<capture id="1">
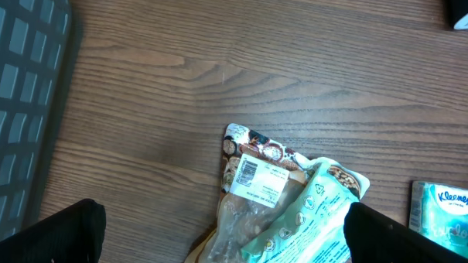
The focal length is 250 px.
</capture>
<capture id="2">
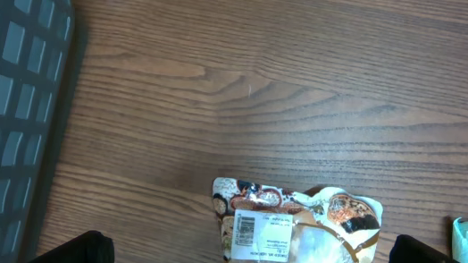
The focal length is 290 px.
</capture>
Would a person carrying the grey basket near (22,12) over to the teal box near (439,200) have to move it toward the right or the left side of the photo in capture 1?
Right.
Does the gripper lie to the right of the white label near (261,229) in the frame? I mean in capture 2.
No.
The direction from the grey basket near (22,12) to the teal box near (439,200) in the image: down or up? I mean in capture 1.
Down.
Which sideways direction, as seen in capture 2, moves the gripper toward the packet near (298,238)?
Right.
